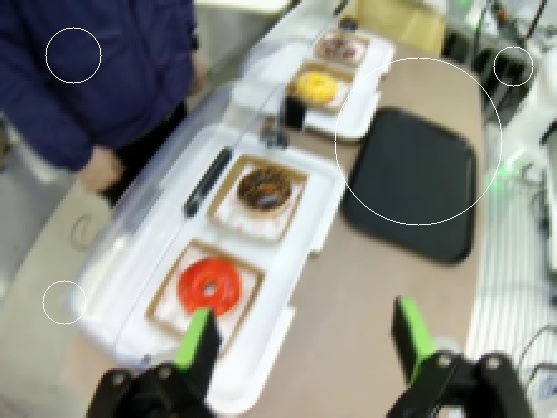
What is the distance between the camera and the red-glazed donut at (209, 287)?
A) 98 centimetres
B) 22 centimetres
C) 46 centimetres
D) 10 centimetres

C

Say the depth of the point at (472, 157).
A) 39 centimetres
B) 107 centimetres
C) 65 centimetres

C

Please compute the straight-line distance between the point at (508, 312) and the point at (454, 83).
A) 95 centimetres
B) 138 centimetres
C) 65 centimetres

C

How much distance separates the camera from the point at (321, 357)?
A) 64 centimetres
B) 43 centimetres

B

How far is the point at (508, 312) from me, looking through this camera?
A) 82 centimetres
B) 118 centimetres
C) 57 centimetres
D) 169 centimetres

C

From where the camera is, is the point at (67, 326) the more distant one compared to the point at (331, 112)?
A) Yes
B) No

A

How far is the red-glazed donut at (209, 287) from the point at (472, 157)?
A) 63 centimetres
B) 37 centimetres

A

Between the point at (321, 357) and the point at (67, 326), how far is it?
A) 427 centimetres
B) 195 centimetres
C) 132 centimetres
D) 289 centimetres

C

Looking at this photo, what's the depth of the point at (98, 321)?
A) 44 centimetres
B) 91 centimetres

A

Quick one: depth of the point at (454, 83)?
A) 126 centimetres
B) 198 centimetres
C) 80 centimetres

C

